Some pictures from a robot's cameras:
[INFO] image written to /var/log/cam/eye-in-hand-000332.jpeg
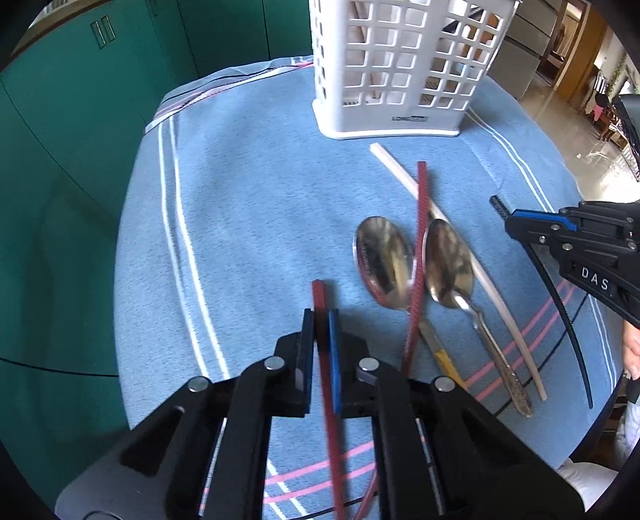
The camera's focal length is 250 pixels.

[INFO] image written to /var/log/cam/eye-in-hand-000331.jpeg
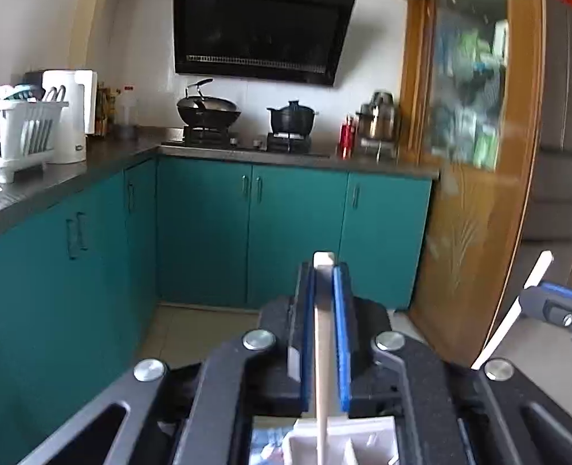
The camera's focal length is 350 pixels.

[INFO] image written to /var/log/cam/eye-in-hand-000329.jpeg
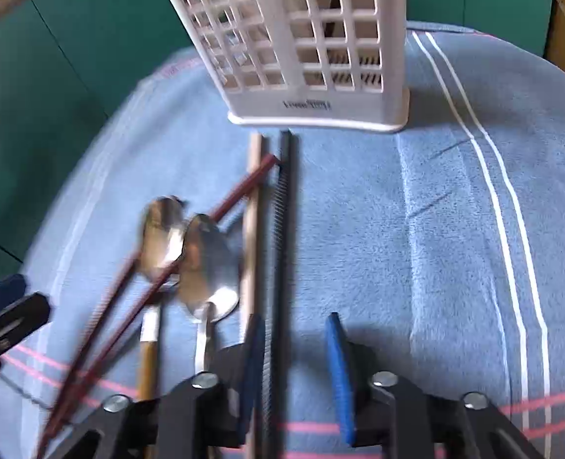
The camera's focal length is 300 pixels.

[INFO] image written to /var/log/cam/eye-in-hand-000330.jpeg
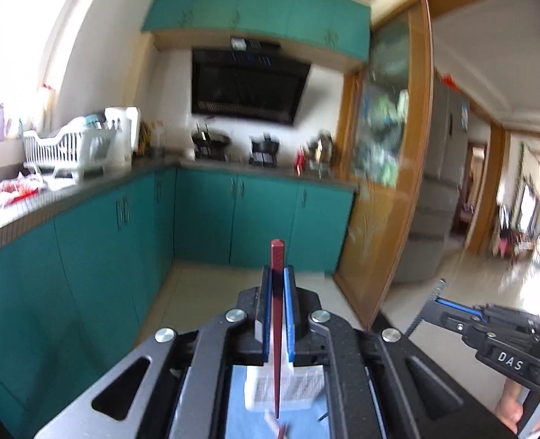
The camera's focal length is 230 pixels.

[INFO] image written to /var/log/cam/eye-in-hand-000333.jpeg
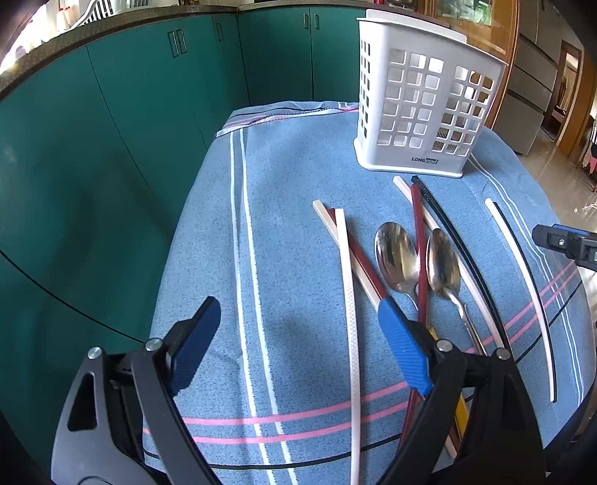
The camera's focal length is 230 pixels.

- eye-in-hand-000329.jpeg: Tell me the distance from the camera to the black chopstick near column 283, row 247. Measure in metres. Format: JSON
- {"value_m": 0.160}
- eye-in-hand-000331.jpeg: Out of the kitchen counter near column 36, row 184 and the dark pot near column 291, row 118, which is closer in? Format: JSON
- {"value": "kitchen counter"}
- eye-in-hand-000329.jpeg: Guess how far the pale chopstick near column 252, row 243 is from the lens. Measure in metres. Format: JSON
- {"value_m": 0.161}
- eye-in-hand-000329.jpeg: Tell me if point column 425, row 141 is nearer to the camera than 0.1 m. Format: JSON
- {"value": false}
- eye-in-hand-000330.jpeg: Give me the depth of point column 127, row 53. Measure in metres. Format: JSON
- {"value_m": 1.058}
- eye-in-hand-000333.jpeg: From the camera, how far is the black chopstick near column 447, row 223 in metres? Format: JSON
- {"value_m": 0.183}
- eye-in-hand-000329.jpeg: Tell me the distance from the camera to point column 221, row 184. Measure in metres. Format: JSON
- {"value_m": 0.198}
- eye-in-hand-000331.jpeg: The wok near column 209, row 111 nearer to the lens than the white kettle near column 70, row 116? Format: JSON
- {"value": false}
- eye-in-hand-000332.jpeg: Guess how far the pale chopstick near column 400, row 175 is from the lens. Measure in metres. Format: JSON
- {"value_m": 0.167}
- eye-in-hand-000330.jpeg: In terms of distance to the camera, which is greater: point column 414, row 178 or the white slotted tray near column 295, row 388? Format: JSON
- {"value": "point column 414, row 178"}
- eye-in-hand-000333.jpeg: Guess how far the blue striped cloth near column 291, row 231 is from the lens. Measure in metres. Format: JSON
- {"value_m": 0.189}
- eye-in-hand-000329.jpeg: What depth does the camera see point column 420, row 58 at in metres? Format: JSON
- {"value_m": 0.217}
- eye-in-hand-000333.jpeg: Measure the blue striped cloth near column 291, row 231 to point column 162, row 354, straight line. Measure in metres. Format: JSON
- {"value_m": 0.140}
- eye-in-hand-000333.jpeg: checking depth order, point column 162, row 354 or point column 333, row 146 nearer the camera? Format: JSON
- {"value": "point column 162, row 354"}
